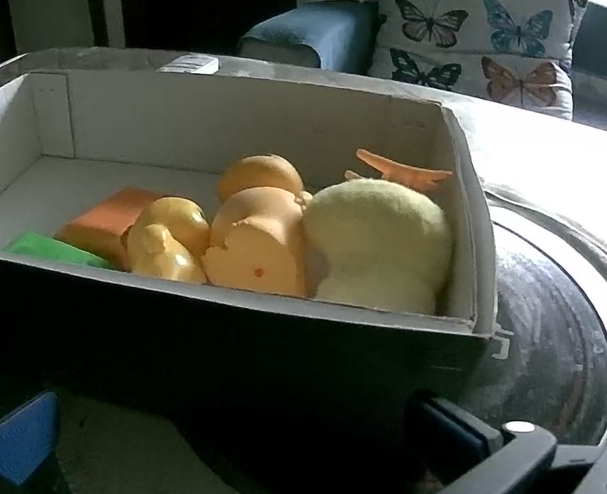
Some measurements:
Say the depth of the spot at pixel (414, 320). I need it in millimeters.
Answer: Estimated at 150 millimeters.
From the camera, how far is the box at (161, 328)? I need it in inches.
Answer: Its depth is about 6 inches.
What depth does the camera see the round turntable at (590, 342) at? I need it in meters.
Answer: It's roughly 0.24 meters from the lens.
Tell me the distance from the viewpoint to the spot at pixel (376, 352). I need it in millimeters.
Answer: Approximately 153 millimeters.
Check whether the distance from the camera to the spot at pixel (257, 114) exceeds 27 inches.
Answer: Nope
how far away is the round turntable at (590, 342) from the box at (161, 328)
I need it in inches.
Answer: The distance is about 8 inches.
